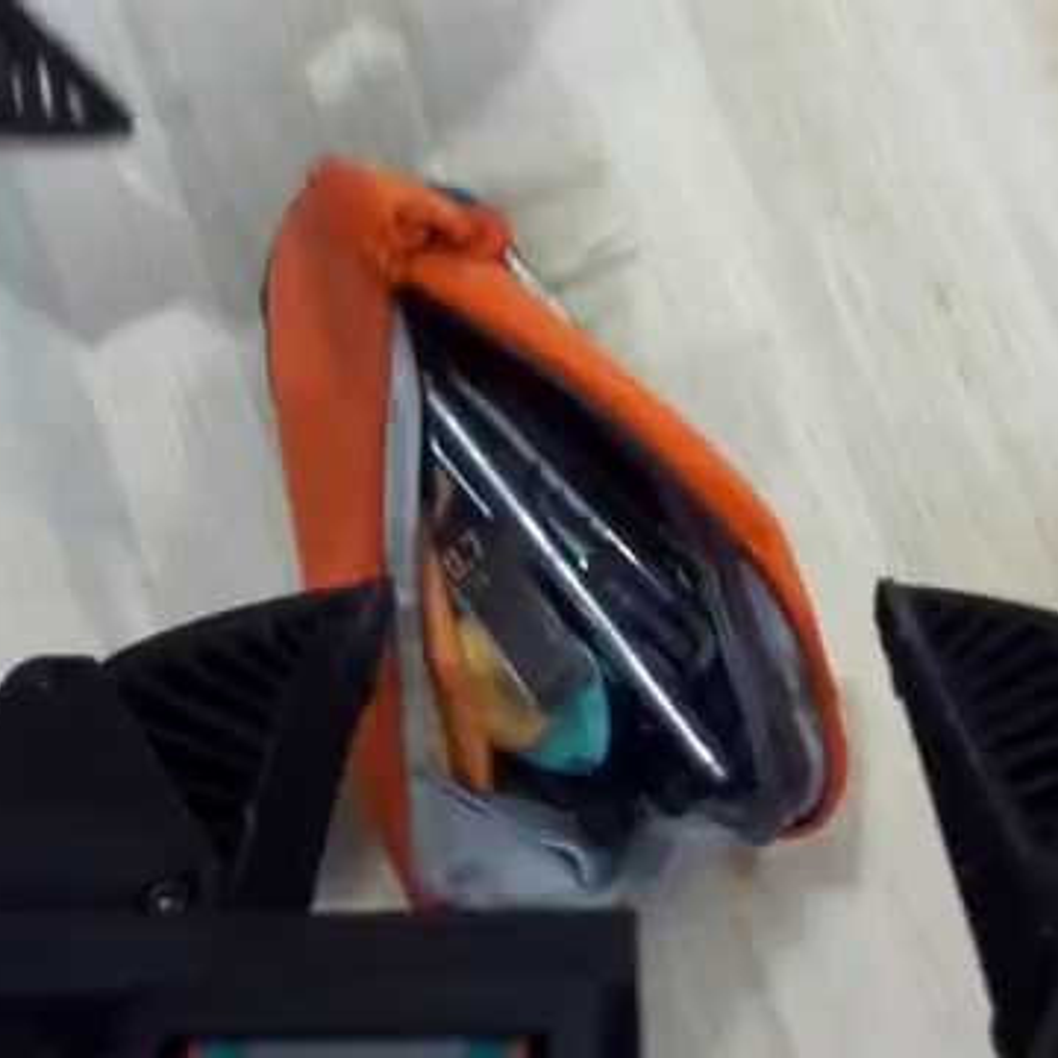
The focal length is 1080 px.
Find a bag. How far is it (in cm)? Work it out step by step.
Position in the image: (583, 527)
Endpoints: (453, 195), (634, 880)
Size in the image = sqrt((634 - 453)^2 + (880 - 195)^2) = 709 px
Physical size ≈ 20.5 cm
Depth = focal length * physical size / size in the image = 1080 * 20.5 / 709 = 31.2 cm
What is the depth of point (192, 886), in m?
0.110
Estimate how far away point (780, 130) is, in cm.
38.5
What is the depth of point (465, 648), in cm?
31.1
